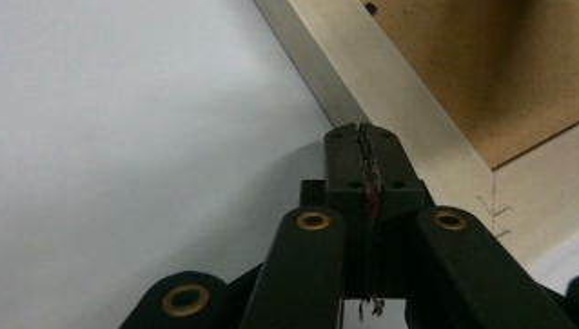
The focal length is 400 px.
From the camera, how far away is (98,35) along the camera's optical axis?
0.490 ft

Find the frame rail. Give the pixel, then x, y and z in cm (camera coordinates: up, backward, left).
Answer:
(363, 71), at (2.8, -11.8, -2.3)

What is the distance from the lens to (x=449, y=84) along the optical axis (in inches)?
5.78

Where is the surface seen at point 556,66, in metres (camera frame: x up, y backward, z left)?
(0.043, -0.160, -0.117)

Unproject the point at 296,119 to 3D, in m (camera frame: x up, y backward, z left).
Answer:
(0.016, -0.142, -0.003)

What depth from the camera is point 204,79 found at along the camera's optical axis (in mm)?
148

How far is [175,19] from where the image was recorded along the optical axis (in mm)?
156

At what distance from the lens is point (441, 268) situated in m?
0.060

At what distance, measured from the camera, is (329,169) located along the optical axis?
0.085m

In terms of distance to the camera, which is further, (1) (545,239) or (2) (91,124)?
(2) (91,124)

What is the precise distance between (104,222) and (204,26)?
0.269 ft

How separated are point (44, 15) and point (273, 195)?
108 millimetres

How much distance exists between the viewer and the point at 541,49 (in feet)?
0.536

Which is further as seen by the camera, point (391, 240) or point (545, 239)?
point (545, 239)

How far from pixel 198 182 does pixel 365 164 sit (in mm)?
65

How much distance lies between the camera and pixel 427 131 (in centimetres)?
11.5

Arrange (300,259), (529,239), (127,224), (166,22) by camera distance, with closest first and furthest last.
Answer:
(300,259)
(529,239)
(127,224)
(166,22)

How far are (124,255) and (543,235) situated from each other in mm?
120
